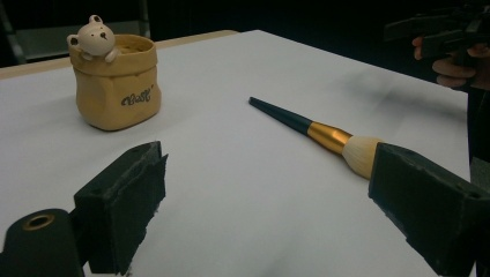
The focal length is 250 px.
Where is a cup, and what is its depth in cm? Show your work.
Location: (117, 81)
Edge pixels: (109, 28), (124, 128)
Apparent span = sqrt((124 - 109)^2 + (128 - 28)^2) = 101 px
True span: about 9.5 cm
Distance = focal length * true span / apparent span = 250 * 9.5 / 101 = 23.5 cm
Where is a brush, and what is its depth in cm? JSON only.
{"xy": [314, 132], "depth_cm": 27.7}
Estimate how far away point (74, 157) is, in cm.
21.8
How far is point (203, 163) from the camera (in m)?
0.234
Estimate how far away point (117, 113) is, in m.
0.244
